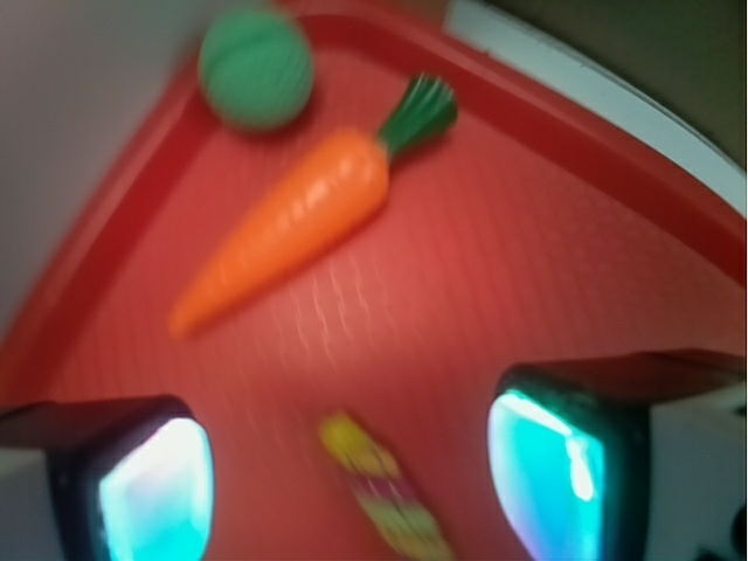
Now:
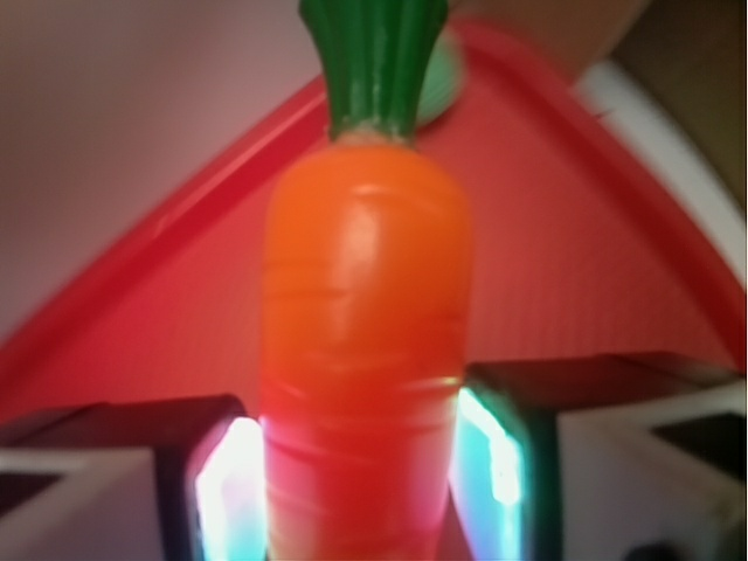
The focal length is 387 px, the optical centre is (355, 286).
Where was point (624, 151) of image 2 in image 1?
[519, 83]
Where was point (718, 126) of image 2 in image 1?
[609, 26]
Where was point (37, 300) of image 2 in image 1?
out of view
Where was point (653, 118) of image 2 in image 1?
[537, 42]
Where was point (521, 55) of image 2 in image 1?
[369, 11]
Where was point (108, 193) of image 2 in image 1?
out of view
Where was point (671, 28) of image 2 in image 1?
out of view
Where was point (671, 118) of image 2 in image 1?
[555, 36]
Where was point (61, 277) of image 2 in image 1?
out of view
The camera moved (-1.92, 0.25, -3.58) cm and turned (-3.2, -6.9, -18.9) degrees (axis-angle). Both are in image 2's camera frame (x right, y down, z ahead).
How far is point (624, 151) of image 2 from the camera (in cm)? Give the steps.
Match in image 1: (519, 83)
Lens distortion: too large to triangulate
Depth: about 16.6 cm
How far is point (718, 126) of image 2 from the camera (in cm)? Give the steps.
Match in image 1: (609, 26)
Lens distortion: too large to triangulate
Depth: about 16.2 cm
